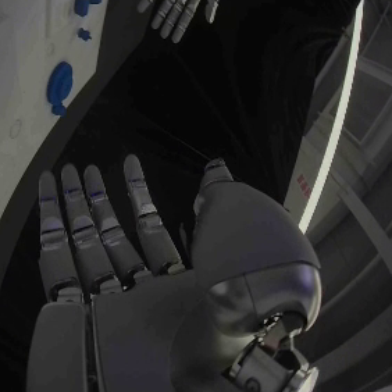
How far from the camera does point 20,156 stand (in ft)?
0.766

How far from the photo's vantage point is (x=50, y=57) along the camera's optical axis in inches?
7.88

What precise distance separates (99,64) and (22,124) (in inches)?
11.21

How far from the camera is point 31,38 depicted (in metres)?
0.138

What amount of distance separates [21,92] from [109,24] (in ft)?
0.916

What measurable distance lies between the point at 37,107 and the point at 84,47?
149 mm

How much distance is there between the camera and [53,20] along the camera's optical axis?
16.1cm

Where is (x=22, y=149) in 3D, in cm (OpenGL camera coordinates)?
(-29.9, 5.3, -23.4)

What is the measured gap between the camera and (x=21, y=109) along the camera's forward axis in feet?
0.606

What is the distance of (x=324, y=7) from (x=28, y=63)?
1.595 m

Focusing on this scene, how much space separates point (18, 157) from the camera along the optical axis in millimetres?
230

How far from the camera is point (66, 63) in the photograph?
0.237 metres

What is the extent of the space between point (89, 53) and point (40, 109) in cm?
16.7

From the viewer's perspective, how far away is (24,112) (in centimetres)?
19.5

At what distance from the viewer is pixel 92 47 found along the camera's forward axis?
0.324m

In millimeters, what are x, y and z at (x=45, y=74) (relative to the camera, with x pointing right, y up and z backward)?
(-238, 145, -207)

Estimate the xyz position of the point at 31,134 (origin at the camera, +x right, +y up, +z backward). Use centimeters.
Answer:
(-29.0, 7.7, -24.3)

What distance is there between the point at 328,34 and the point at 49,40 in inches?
64.27
